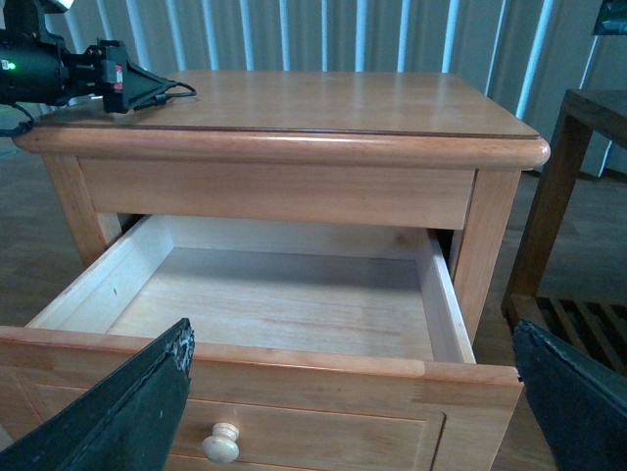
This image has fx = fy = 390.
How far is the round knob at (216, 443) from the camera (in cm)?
26.0
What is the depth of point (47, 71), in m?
0.33
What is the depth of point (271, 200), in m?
0.37
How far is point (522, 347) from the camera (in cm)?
9.5
